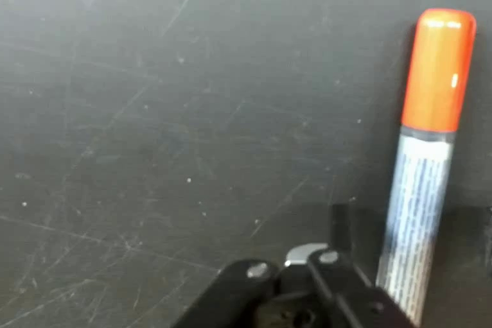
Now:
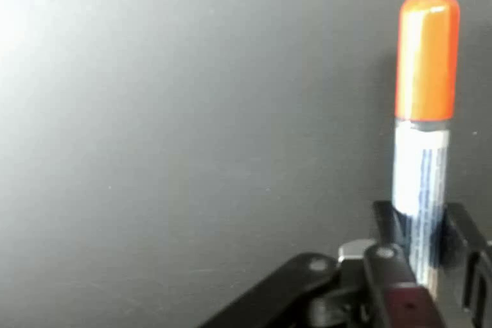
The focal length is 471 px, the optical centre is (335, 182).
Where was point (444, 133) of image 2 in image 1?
moved
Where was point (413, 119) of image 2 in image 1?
moved
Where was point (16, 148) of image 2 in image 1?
out of view
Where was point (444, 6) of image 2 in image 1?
moved
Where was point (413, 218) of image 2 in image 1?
moved
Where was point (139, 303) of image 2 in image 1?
out of view
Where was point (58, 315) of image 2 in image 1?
out of view
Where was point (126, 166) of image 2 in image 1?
out of view
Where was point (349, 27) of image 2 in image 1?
out of view
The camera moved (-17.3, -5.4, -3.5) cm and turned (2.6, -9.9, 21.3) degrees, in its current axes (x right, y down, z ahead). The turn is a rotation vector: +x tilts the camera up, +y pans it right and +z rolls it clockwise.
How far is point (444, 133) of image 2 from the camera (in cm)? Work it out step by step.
Match in image 1: it moved, so can't triangulate
Depth by eye: about 15.4 cm
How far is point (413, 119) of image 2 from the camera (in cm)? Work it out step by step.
Match in image 1: it moved, so can't triangulate
Depth by eye: about 15.2 cm
